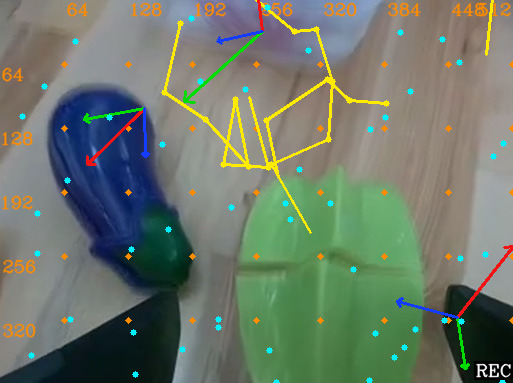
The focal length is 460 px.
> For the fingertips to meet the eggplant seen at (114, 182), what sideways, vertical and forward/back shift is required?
Should be 57 mm left, 21 mm up and 41 mm forward.
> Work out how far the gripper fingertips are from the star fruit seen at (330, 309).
Estimated at 5 mm.
